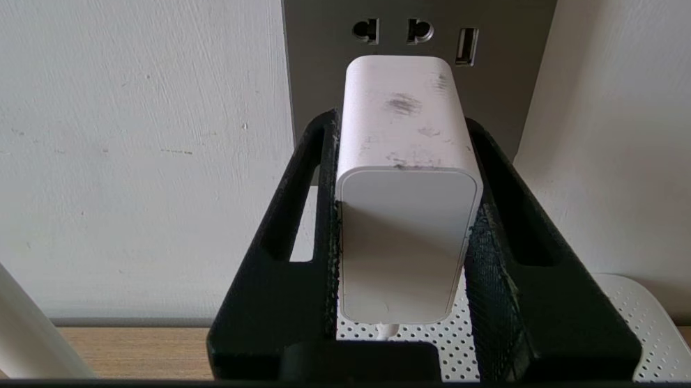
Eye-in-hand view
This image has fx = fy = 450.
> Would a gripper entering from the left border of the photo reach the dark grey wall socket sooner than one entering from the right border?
no
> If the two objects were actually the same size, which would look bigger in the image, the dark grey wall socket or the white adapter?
the white adapter
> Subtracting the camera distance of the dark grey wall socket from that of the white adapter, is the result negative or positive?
negative
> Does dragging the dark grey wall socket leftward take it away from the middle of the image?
no
